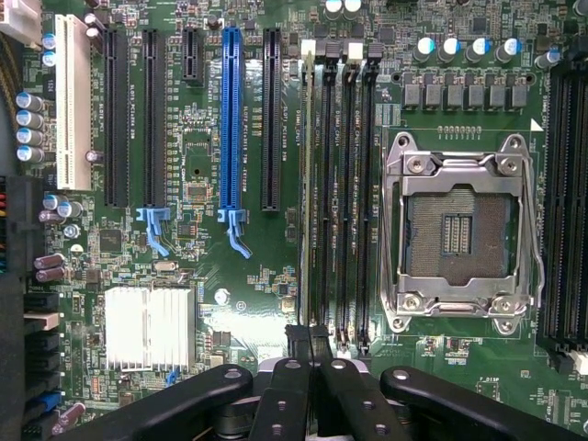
Provide the 3D position vector of the heatsink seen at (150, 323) in the camera's frame, axes x right, y down, z forward, in inches. Answer: (-2.9, 2.0, 7.3)
What are the camera-frame x, y, z coordinates of the processor socket, in inches? The axes are x right, y down, z forward. Answer: (3.4, 0.5, 7.2)
